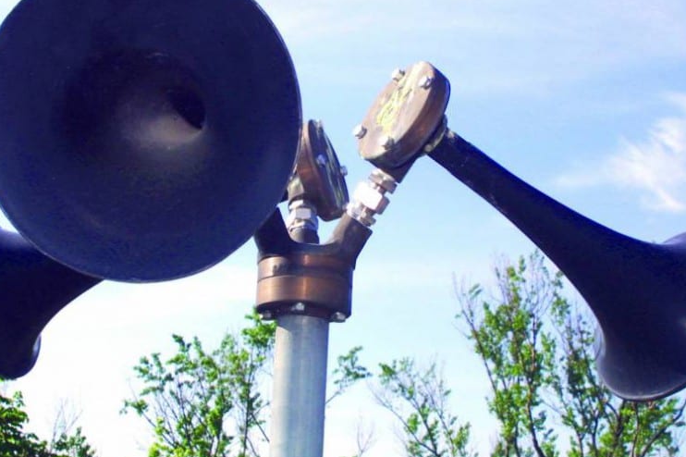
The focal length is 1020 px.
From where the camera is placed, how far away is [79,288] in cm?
406

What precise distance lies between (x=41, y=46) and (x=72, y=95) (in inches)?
8.6

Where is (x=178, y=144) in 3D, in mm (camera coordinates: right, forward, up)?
(-561, 3490, 286)

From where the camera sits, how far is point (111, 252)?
316cm

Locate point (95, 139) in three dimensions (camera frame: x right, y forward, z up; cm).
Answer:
(-83, 343, 30)

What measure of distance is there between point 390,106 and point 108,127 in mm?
1076

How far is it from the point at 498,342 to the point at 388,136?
54.5 ft

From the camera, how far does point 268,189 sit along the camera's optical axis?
3182mm

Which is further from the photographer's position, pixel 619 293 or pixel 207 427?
pixel 207 427

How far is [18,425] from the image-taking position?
17788 millimetres

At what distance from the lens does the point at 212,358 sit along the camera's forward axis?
21.5 m

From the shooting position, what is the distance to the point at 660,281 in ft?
13.0

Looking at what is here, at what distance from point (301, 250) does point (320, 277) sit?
0.12 metres

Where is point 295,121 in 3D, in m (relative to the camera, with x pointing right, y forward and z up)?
(-0.15, 3.17, 0.33)

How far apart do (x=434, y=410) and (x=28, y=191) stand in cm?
1739

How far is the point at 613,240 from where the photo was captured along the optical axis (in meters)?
3.90

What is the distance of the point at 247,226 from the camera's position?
3153 mm

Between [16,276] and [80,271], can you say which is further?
[16,276]

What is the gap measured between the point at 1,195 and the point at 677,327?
8.25 ft

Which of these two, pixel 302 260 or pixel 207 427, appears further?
pixel 207 427

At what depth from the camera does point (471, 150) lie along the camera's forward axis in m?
3.74

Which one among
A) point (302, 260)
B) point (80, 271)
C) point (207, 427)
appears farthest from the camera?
point (207, 427)

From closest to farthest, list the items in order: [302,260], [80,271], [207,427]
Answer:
1. [80,271]
2. [302,260]
3. [207,427]
